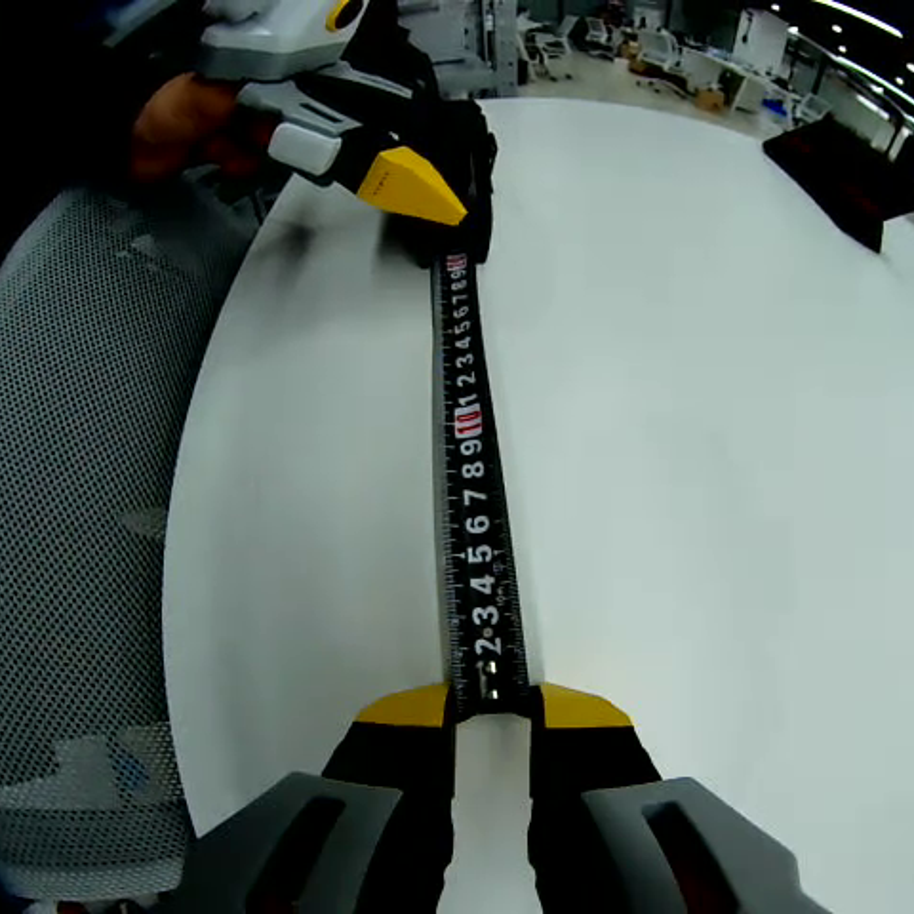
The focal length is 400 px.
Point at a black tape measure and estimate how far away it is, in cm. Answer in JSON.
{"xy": [486, 657], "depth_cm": 11.0}
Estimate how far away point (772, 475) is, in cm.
14.9
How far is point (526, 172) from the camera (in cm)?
22.4
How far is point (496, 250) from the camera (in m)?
0.19
